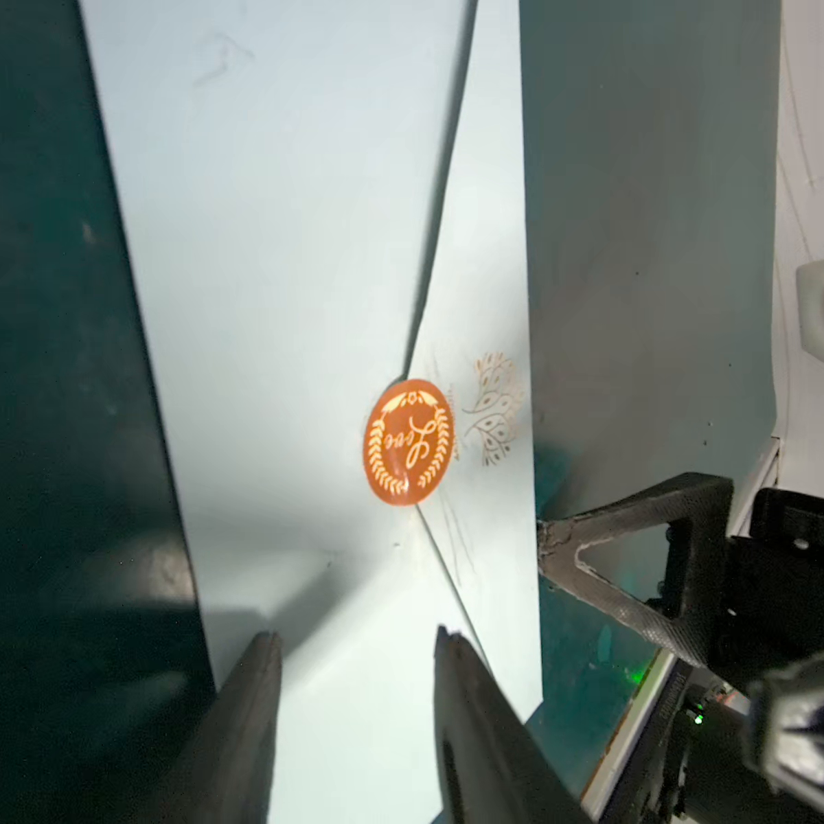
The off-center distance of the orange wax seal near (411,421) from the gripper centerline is 1.3 cm right.
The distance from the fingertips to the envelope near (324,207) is 8.7 cm.
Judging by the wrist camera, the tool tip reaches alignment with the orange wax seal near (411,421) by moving up.
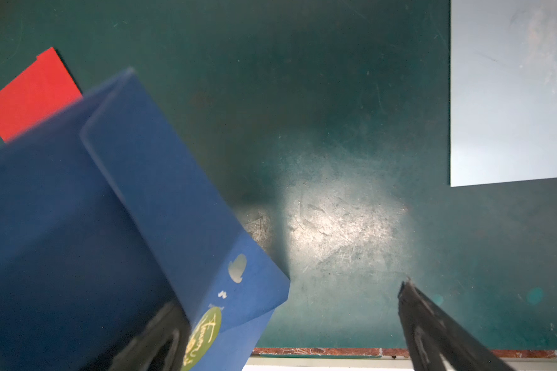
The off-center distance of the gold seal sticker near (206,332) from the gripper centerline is 4.3 cm left.
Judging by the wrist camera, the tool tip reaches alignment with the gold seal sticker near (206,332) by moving down.
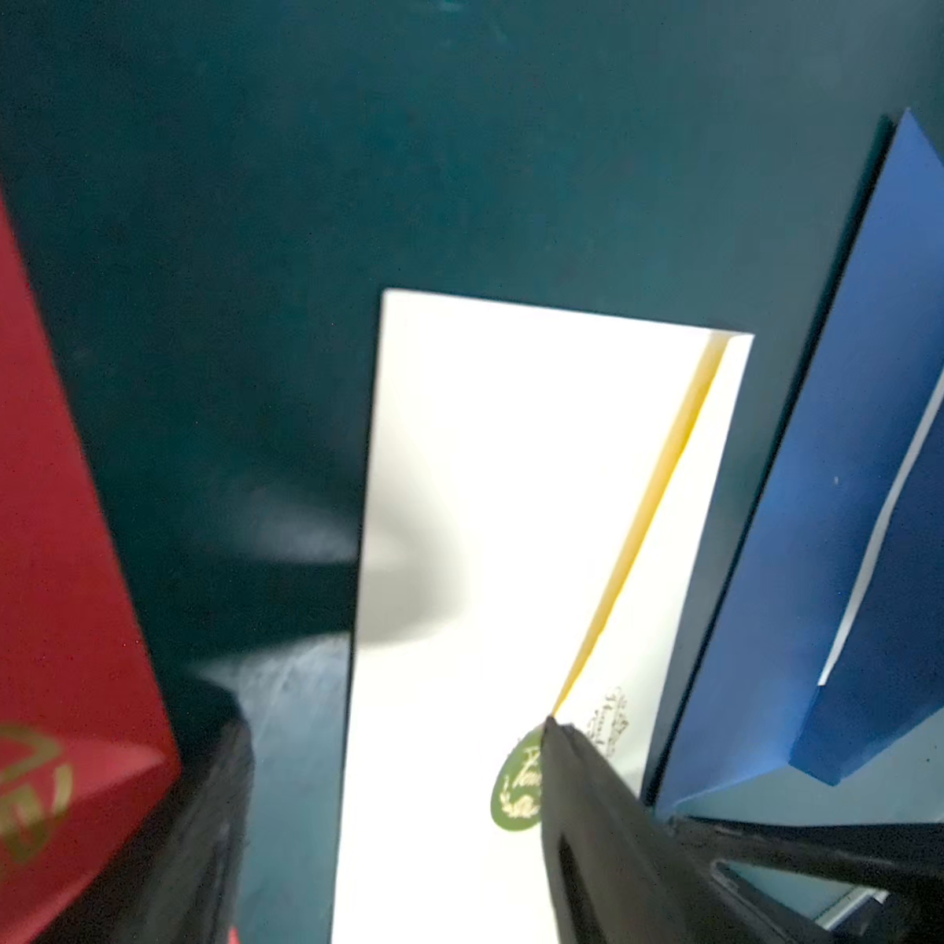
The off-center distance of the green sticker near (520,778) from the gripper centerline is 3.2 cm right.
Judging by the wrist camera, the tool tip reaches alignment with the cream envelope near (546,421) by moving up.
